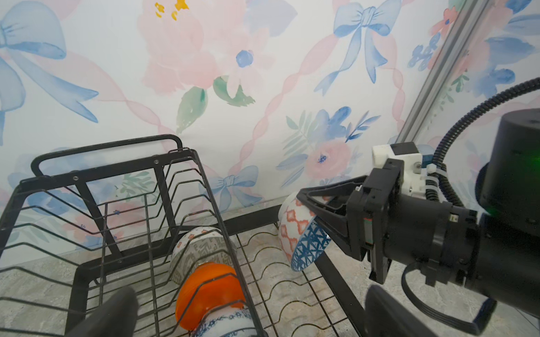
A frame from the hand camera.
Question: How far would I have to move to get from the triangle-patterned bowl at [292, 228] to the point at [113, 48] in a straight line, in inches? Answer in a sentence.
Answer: The straight-line distance between the triangle-patterned bowl at [292, 228] and the point at [113, 48] is 13.1 inches.

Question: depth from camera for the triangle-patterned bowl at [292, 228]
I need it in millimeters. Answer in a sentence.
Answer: From the lens, the triangle-patterned bowl at [292, 228] is about 278 millimeters away.

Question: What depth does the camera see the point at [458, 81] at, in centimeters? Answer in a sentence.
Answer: The camera sees the point at [458, 81] at a depth of 57.5 centimeters.

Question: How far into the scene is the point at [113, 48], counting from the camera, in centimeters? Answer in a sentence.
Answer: The point at [113, 48] has a depth from the camera of 31.1 centimeters.

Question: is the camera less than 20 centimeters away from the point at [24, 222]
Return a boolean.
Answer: false

